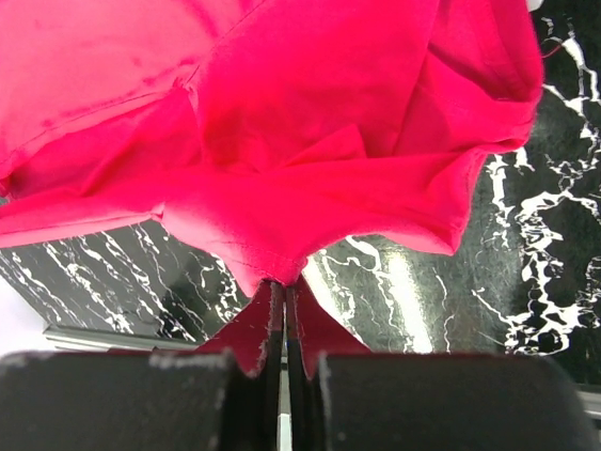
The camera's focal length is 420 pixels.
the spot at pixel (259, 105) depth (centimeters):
31
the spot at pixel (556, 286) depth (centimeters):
33
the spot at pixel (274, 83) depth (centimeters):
29
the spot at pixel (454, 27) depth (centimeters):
23
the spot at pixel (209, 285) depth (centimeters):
51
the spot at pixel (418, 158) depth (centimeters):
27
